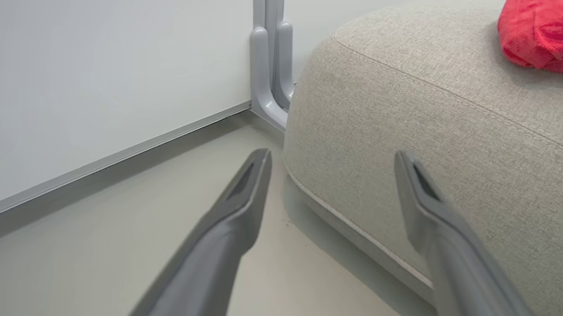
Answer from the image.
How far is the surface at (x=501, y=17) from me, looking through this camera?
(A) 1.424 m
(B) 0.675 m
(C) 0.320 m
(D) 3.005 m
(C) 0.320 m
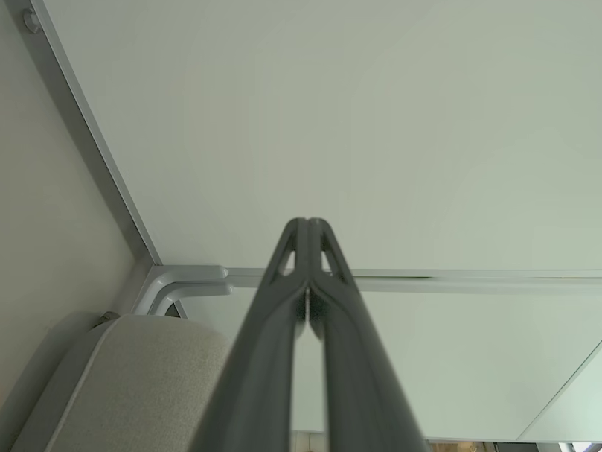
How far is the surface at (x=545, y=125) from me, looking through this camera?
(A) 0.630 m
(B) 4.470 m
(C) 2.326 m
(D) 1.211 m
(A) 0.630 m
